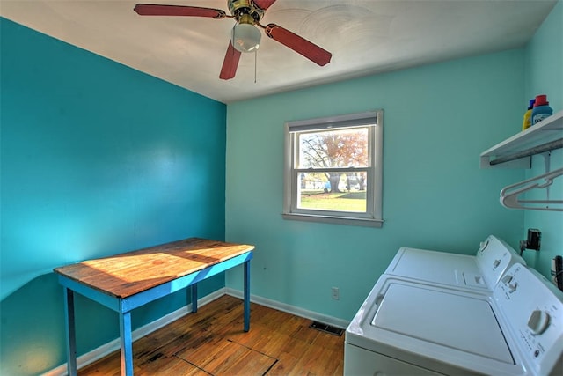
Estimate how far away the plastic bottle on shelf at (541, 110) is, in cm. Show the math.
Edges: (539, 94), (539, 122)
True size ≈ 12.9 cm
Size in the image = 122 - 94 = 28 px
Focal length ≈ 260 px
Depth = focal length · true size / size in the image = 260 · 12.9 / 28 = 119.8 cm
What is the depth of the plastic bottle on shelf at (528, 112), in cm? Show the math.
Edges: (530, 99), (525, 129)
True size ≈ 15.8 cm
Size in the image = √((530 - 525)² + (129 - 99)²) = 30 px
Depth = focal length · true size / size in the image = 260 · 15.8 / 30 = 136.9 cm
